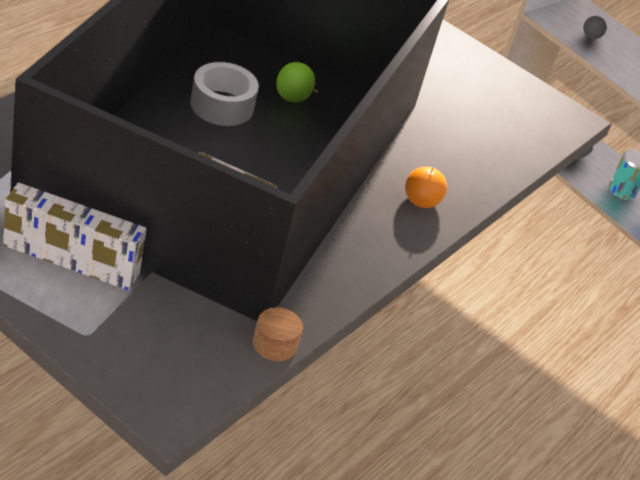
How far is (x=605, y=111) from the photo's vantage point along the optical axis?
344.7cm

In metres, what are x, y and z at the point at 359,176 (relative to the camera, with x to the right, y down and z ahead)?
(0.059, -0.096, 1.883)

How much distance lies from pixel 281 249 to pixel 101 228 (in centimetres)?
24.0

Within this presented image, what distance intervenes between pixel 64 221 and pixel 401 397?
1.094 metres

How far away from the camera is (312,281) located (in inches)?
69.19

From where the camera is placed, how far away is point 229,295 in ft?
5.484

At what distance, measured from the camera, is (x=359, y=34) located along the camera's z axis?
2.059m

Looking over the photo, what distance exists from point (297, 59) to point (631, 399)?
1091mm

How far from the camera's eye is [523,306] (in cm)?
280.7

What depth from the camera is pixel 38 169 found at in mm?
1679

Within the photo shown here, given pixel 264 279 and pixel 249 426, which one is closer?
pixel 264 279

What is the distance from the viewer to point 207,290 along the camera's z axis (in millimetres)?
1683

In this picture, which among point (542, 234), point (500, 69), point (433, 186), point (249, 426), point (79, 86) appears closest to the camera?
point (79, 86)

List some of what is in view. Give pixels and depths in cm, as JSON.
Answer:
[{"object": "cylinder", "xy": [277, 334], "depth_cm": 161.4}]

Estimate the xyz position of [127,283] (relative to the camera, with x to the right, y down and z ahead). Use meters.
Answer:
(-0.256, 0.058, 1.665)

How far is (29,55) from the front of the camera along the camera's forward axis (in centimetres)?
310.6

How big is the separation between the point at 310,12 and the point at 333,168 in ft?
1.636

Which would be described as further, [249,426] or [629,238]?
[629,238]
